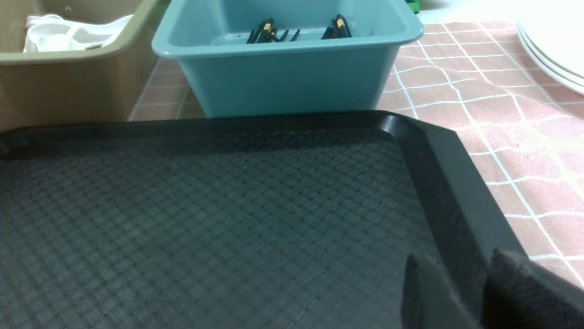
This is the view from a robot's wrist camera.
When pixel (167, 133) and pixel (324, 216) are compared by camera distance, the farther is pixel (167, 133).
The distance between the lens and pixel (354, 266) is 11.2 inches.
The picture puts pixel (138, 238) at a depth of 12.4 inches.
